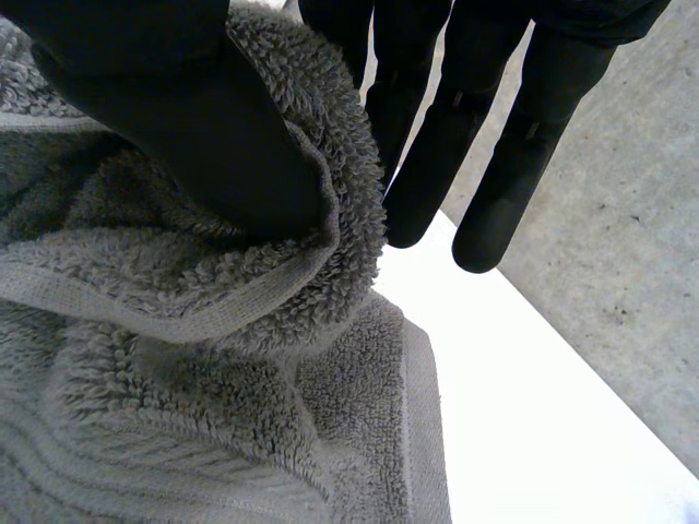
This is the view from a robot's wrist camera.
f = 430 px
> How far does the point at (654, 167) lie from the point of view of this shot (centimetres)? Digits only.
51.3
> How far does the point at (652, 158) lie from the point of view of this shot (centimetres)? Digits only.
51.4
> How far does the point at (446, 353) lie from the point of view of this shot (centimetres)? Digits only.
31.2
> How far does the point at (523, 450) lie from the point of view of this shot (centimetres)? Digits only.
28.2
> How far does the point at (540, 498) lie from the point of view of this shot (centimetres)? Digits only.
25.4
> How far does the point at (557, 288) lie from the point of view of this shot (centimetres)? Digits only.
57.8
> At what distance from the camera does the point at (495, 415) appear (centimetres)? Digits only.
29.3
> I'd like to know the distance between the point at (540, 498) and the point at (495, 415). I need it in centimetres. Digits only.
5.5
